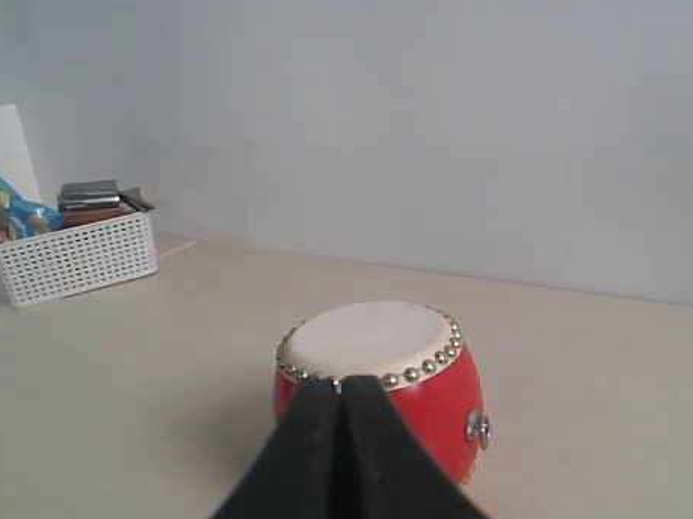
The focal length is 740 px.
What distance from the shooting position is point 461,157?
777mm

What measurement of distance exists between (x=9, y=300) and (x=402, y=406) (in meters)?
0.76

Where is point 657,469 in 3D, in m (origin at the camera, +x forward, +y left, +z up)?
(0.464, -0.187, -0.127)

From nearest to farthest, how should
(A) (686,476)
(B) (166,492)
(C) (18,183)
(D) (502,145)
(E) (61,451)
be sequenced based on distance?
(A) (686,476), (B) (166,492), (E) (61,451), (D) (502,145), (C) (18,183)

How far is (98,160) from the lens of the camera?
122.4 centimetres

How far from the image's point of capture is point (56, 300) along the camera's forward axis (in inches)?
38.68

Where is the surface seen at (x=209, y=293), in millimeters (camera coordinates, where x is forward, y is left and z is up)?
(899, 166, -41)

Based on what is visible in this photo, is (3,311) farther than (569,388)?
Yes

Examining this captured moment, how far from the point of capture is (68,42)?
45.23 inches

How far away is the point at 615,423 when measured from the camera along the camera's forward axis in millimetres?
515

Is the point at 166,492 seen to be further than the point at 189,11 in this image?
No

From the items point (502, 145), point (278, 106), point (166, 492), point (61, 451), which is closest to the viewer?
point (166, 492)

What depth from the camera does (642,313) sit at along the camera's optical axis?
66.3 cm

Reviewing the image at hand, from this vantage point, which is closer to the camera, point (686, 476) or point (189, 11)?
point (686, 476)

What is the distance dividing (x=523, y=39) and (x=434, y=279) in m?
0.27

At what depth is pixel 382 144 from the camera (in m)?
0.84

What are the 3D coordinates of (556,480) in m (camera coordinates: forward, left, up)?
(0.469, -0.128, -0.135)

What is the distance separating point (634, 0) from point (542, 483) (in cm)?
39.7

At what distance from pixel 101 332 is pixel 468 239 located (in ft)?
1.38

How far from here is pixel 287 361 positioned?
0.47 meters

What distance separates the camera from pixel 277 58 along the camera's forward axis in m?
0.90

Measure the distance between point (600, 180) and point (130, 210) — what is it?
0.66 m

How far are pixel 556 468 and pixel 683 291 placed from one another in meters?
0.29
